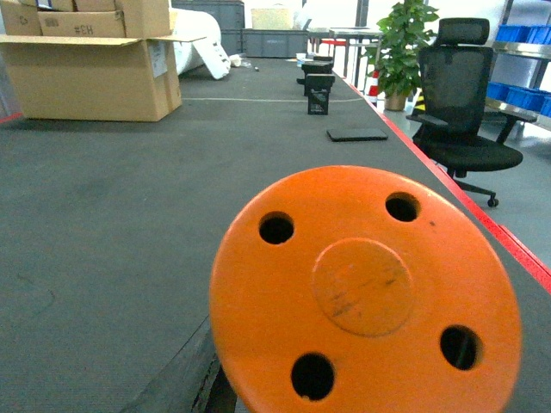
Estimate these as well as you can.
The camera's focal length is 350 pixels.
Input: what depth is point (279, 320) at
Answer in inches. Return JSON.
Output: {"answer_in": 2.8}
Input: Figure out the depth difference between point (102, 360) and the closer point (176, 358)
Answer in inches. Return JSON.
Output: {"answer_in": 11.2}
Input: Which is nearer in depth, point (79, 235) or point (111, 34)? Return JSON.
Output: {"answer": "point (79, 235)"}
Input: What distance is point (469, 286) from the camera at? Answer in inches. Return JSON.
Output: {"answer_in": 2.9}
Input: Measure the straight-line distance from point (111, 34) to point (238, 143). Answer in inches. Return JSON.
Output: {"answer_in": 20.2}
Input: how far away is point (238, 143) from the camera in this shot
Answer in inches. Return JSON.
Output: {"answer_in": 37.9}
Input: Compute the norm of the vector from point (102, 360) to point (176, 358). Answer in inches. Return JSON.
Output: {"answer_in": 13.8}
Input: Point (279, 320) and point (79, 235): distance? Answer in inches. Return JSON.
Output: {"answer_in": 23.1}
